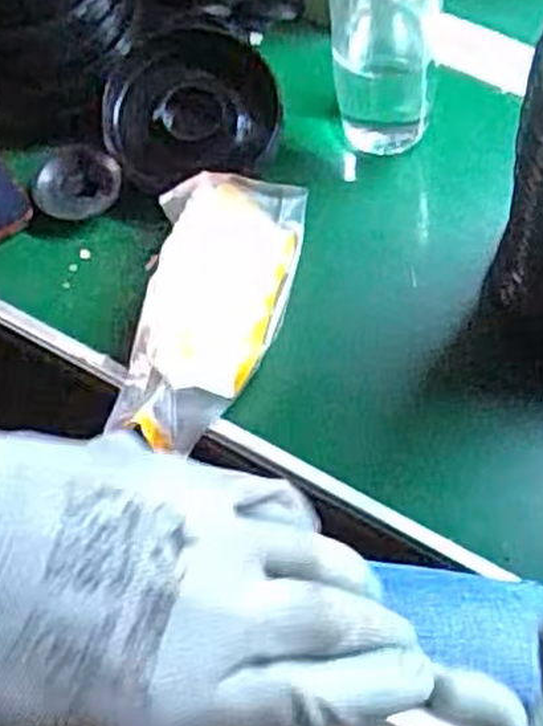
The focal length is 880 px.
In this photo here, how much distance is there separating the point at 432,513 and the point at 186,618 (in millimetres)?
337

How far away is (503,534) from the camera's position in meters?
0.510

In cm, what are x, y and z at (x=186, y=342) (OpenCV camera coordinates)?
(-5.0, -1.1, 54.2)

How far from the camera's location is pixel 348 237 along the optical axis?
628 millimetres

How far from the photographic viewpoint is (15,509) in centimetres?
21.8

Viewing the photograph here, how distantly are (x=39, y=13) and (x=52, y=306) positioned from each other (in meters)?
0.185

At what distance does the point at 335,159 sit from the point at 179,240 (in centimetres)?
14.6

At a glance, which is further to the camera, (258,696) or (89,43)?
(89,43)

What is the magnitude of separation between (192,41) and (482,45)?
0.748 feet

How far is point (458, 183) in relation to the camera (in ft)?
2.024

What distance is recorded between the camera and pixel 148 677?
0.692 feet

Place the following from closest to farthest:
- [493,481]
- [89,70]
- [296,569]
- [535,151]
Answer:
1. [296,569]
2. [535,151]
3. [493,481]
4. [89,70]

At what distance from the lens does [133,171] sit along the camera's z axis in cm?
63.5

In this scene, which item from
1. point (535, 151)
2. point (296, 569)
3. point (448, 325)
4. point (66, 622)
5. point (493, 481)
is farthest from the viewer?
point (448, 325)

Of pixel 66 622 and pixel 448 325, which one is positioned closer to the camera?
pixel 66 622

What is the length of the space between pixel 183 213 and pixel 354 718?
396 mm

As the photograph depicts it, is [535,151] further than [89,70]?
No

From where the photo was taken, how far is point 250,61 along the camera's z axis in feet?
2.172

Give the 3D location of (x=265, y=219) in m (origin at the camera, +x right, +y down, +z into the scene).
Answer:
(-0.003, -0.090, 0.579)

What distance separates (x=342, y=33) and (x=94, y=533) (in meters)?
0.474

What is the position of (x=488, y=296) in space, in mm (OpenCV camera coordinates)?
(142, -44, 576)

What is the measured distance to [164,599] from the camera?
0.217m

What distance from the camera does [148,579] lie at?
218mm
